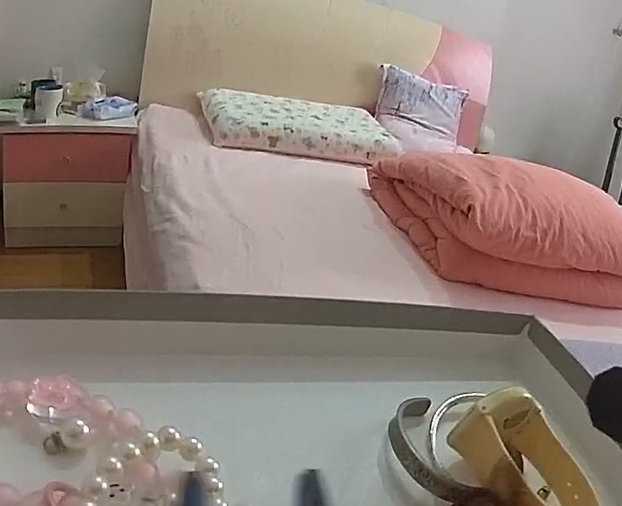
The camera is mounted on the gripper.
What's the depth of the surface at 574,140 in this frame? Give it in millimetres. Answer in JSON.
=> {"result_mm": 2732}
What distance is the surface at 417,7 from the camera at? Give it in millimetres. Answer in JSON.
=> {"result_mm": 2116}
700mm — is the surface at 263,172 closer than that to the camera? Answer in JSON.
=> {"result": false}
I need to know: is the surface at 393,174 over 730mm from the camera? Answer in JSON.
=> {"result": true}
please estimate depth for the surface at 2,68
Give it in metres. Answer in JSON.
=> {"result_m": 1.665}
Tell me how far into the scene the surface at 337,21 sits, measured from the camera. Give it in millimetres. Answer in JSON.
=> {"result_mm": 1980}
